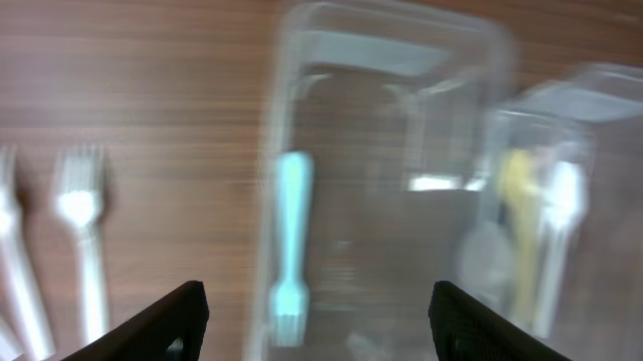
In this image, the depth of the point at <92, 220> is roughly 254mm.
distance from the point at <36, 237> to the point at <268, 327> is roughly 196mm
The z-distance from the camera to the point at <230, 334> is 277mm.
Ranking the point at <36, 237> and the point at <481, 241> by depth, the farther comes out as the point at <481, 241>.
The point at <268, 327> appears at a camera distance of 281mm.
The point at <121, 309> sits 263mm from the camera.
